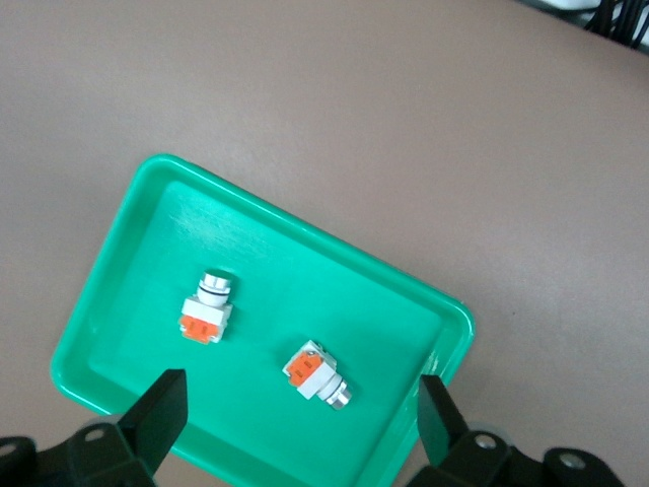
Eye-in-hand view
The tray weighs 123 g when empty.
Question: How far is the spot at pixel column 271, row 58 from me, looking through this camera? Use centimeters.
Answer: 35.8cm.

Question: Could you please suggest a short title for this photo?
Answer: Robot Gripper at Work

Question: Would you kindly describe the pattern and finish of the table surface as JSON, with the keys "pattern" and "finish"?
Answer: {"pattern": "plain", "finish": "smooth"}

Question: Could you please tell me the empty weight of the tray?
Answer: 123 g

Question: Depth to the green tray at column 295, row 229, please. Use centimeters.
Answer: 35.0cm.

Question: How far is the spot at pixel column 586, row 208 from me, looking through this camera? Use centimeters.
Answer: 35.5cm.

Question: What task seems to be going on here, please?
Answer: Picking up small parts

